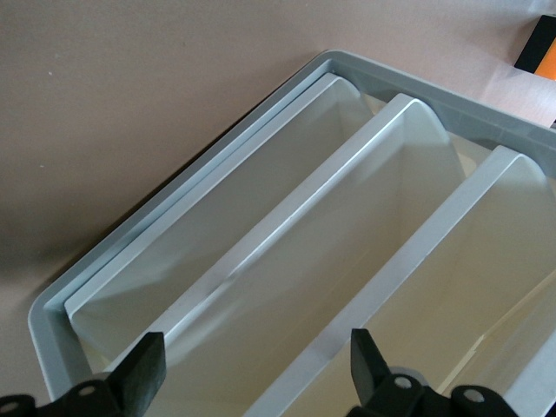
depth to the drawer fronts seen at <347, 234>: 10.2 in
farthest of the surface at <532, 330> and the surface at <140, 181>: the surface at <140, 181>
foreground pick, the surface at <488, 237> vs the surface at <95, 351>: the surface at <95, 351>
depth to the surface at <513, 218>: 9.6 in
